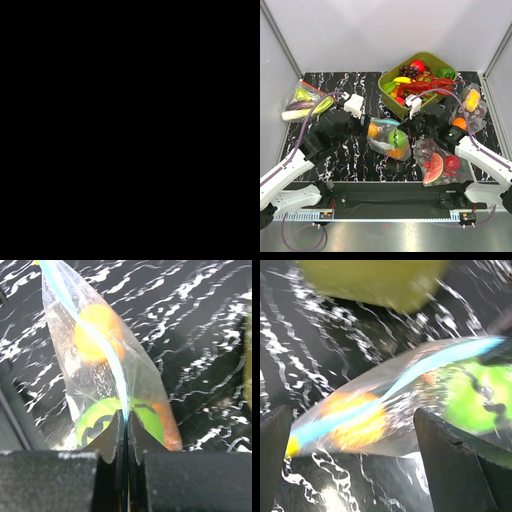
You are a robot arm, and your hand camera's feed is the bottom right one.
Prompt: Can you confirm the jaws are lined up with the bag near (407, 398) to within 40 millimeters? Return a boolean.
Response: false

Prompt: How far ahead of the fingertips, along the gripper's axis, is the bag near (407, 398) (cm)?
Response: 5.4 centimeters along the approach axis.

